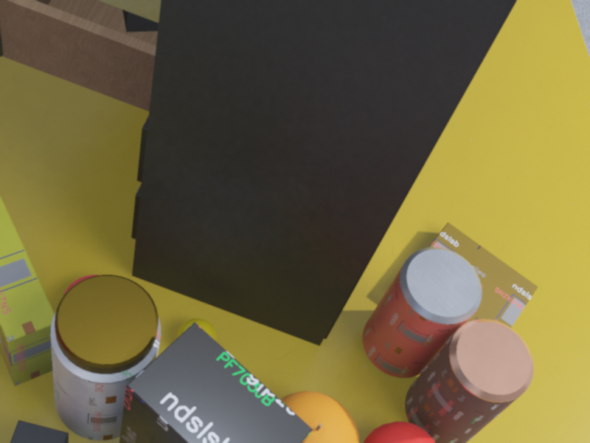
Q: What is the distance between the camera and pixel (338, 359) (cm)?
A: Approx. 81.0 cm
Q: How much distance separates the camera from the jar seen at (100, 351) (cm)?
A: Approx. 61.2 cm
Q: How far off is the can seen at (470, 382) from whoever took this picture (cm)?
A: Approx. 68.7 cm
Q: Depth-wise, which is further back, pixel (74, 383) or pixel (52, 400)?
A: Pixel (52, 400)
Q: How long would a straight line from the can seen at (470, 382) to the jar seen at (100, 351) be (cm)?
A: Approx. 26.7 cm
